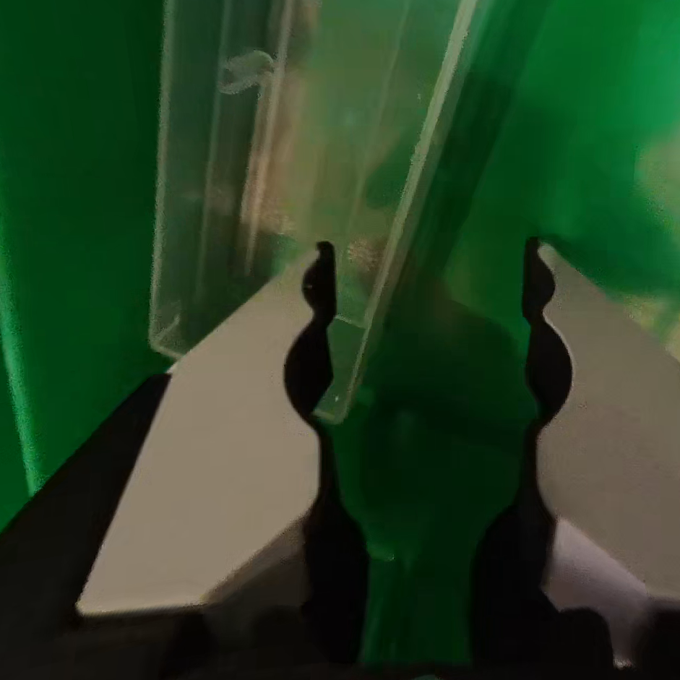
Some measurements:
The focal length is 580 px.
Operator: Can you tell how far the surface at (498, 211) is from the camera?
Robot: 0.151m.
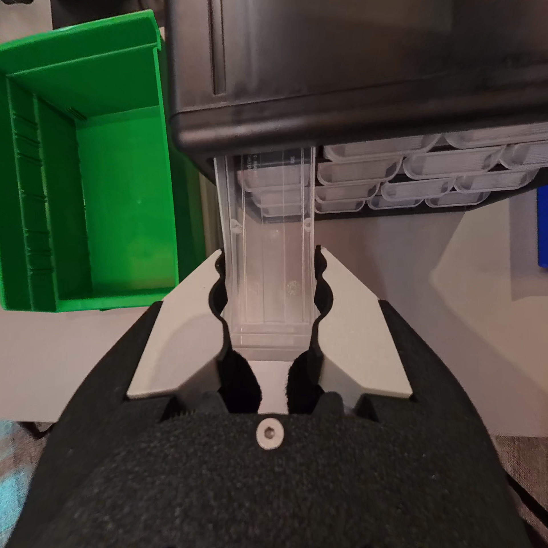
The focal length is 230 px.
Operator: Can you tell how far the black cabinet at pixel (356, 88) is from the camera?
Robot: 0.095m.
